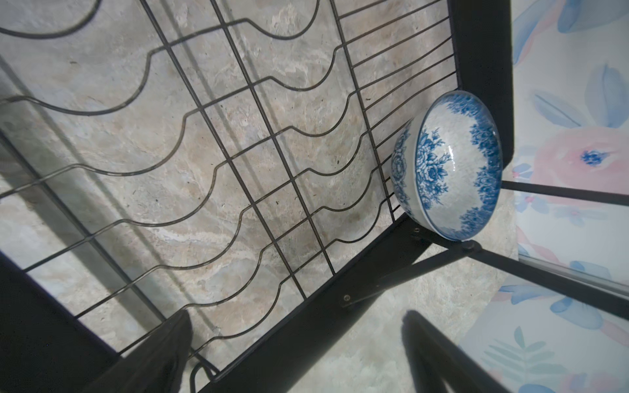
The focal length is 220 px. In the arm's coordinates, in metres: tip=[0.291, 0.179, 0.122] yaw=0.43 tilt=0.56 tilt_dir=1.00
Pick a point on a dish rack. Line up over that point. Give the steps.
Dish rack: at (272, 363)
Going straight down, the gripper lands at: (235, 239)
Error right in the image ≈ 0.011 m
Error up in the image ≈ -0.074 m
Image right, in the arm's axes = (cos(yaw), sin(yaw)) = (cos(0.43), sin(0.43)) = (0.909, 0.417)
Image up, in the arm's axes = (-sin(yaw), cos(yaw)) = (-0.417, 0.909)
Move = error right × image right + error up × image up = 0.011 × (0.909, 0.417) + (-0.074) × (-0.417, 0.909) = (0.041, -0.063) m
Goal = tip + move = (0.291, 0.179) + (0.041, -0.063) = (0.332, 0.116) m
Length of the move = √(0.041² + (-0.063)²) = 0.075 m
Already lined up (within 0.02 m)? 0.075 ≥ 0.02, so no
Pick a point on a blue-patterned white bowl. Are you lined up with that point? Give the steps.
Blue-patterned white bowl: at (446, 160)
Going straight down, the gripper lands at: (235, 239)
Error right in the image ≈ 0.211 m
Error up in the image ≈ 0.061 m
Image right, in the arm's axes = (cos(yaw), sin(yaw)) = (cos(0.43), sin(0.43)) = (0.909, 0.417)
Image up, in the arm's axes = (-sin(yaw), cos(yaw)) = (-0.417, 0.909)
Move = error right × image right + error up × image up = 0.211 × (0.909, 0.417) + 0.061 × (-0.417, 0.909) = (0.166, 0.143) m
Goal = tip + move = (0.291, 0.179) + (0.166, 0.143) = (0.457, 0.322) m
Length of the move = √(0.166² + 0.143²) = 0.219 m
Lined up (within 0.02 m)? 0.219 ≥ 0.02, so no
